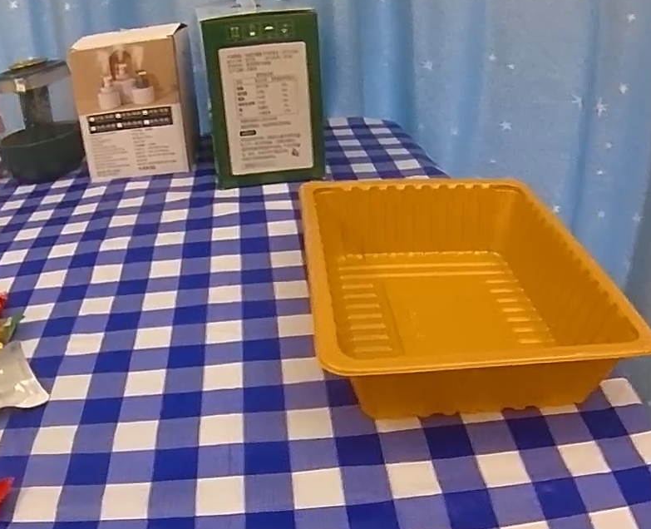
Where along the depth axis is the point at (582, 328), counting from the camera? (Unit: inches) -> Somewhere near 16.6 in.
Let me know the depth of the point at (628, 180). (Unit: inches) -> That's 40.2 in.
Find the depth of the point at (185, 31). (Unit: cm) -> Estimated at 76.6 cm.
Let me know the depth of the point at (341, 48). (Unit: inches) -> Looks like 36.6 in.
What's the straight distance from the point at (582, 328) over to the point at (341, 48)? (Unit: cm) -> Around 64.9 cm, point to point.
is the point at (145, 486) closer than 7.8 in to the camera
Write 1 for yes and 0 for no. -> 0
